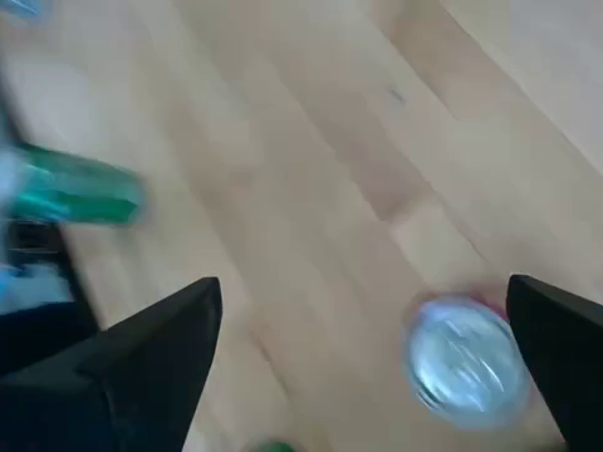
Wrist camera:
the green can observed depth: 36.8 centimetres
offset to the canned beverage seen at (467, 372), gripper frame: 9.0 centimetres to the right, 14.8 centimetres down and 14.5 centimetres forward
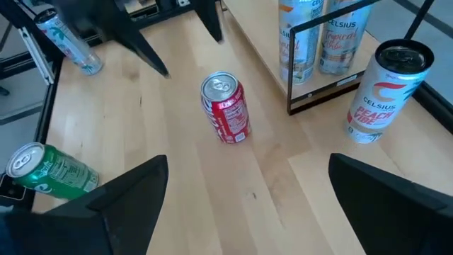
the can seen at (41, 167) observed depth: 32.1 centimetres
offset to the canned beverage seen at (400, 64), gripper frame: 17.6 centimetres to the right, 3.3 centimetres up and 15.8 centimetres forward
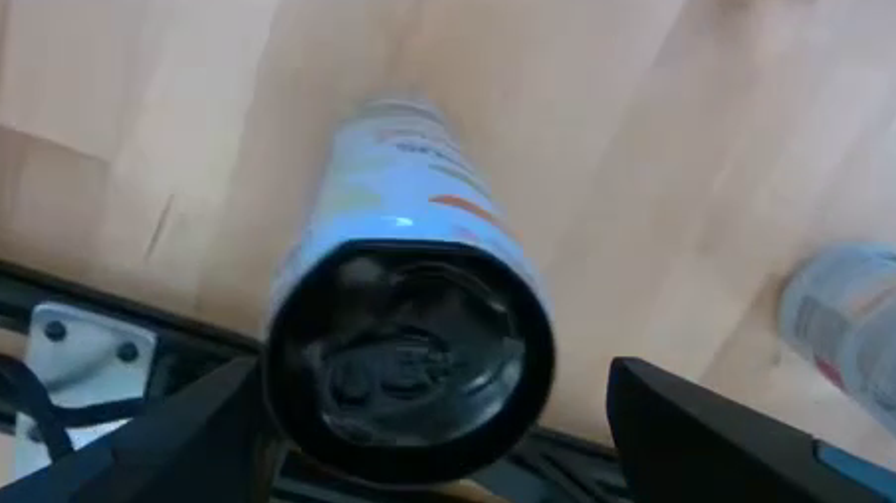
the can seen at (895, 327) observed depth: 22.6 centimetres
